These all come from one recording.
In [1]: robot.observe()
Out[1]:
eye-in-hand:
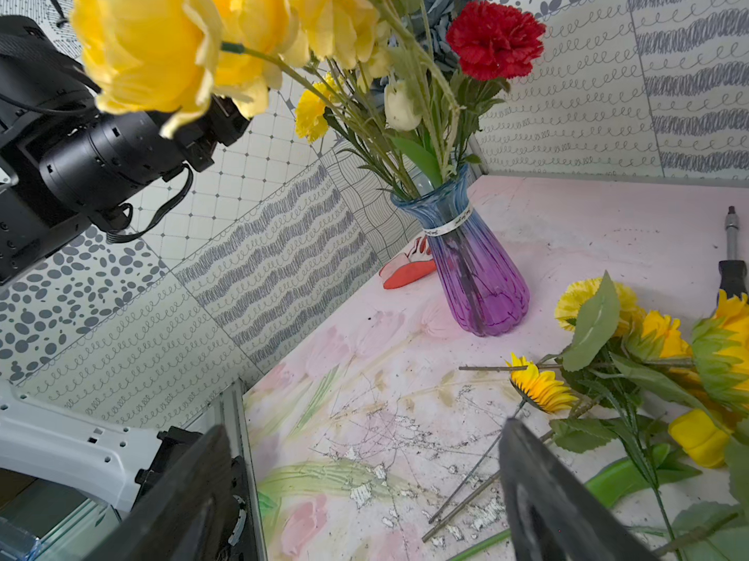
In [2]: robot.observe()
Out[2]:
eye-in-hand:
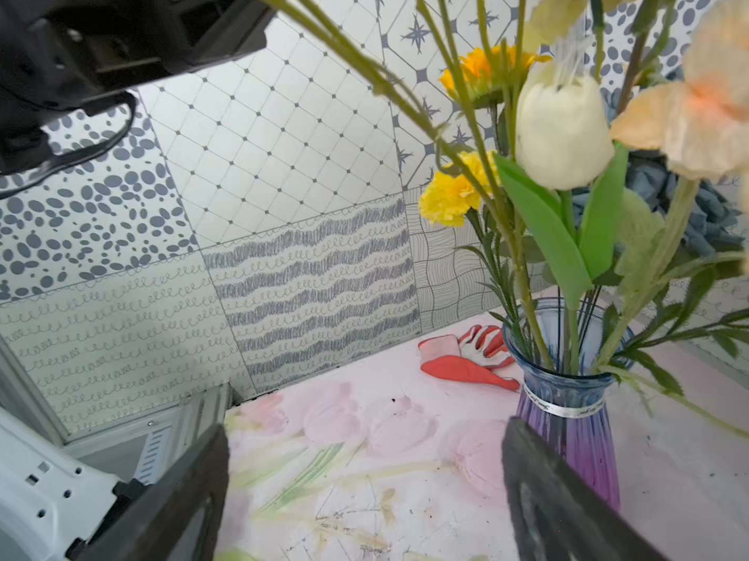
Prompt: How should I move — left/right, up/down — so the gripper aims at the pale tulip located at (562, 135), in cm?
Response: 8.4 to the right and 5.9 up

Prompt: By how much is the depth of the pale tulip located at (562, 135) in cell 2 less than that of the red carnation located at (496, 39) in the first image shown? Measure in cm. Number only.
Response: 11.2

